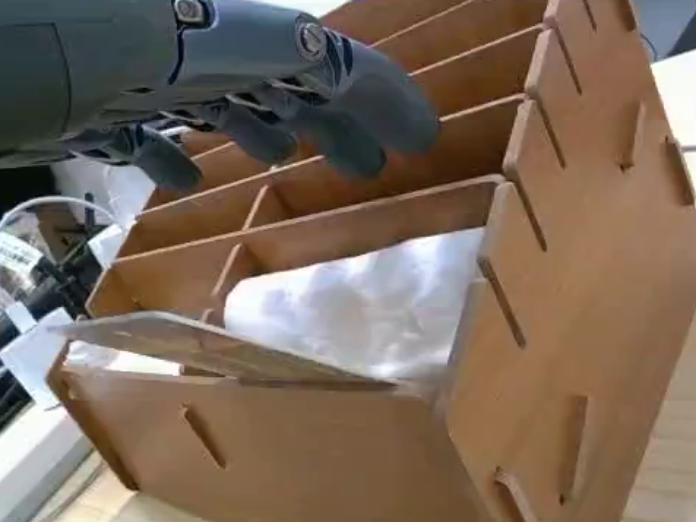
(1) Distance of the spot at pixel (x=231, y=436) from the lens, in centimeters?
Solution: 17.2
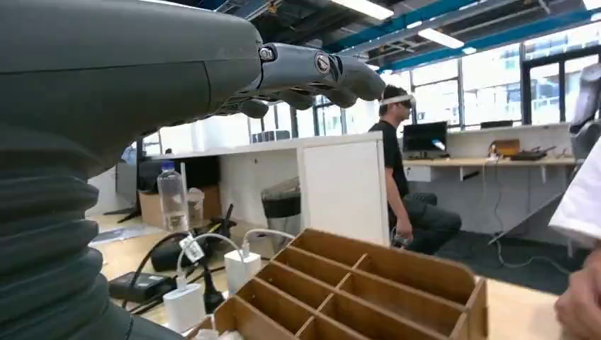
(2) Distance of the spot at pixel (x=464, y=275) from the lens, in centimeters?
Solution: 21.2
